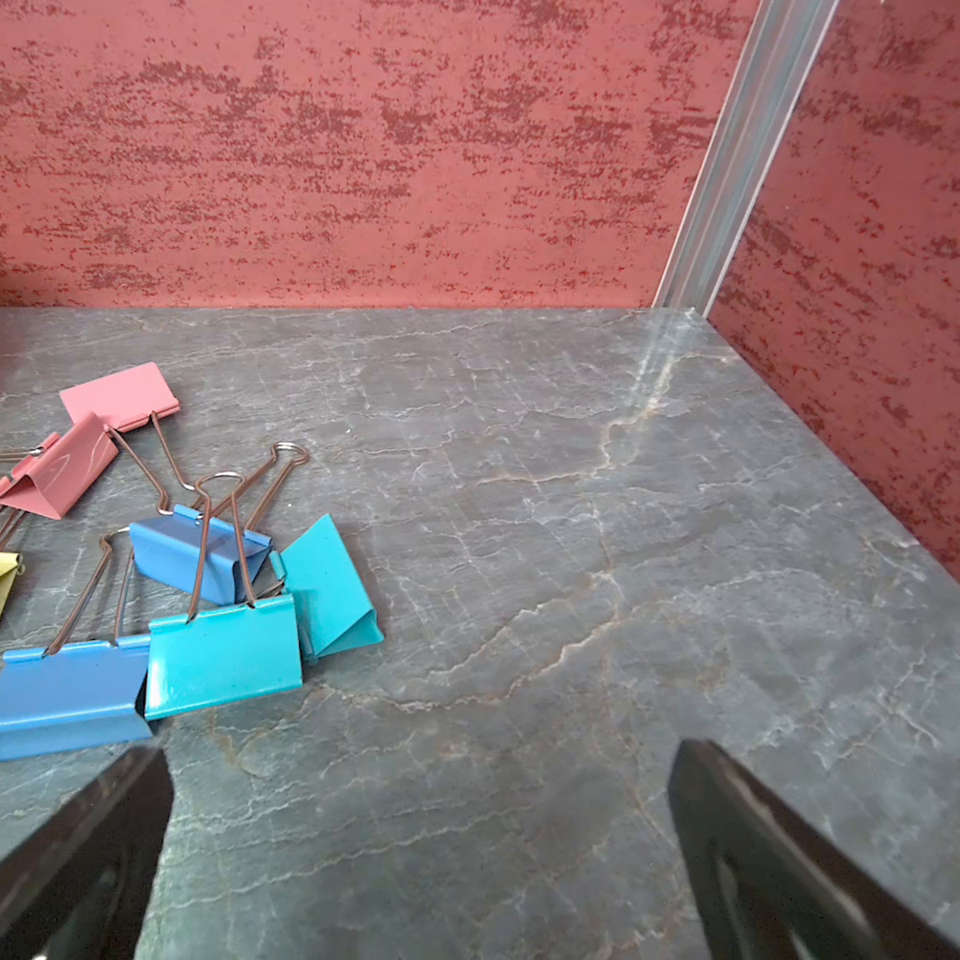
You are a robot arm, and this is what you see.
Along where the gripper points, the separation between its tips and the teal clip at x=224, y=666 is eight centimetres.
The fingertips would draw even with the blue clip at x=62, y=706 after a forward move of six centimetres.
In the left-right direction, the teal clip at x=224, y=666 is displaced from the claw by seven centimetres left.
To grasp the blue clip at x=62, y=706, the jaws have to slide left.
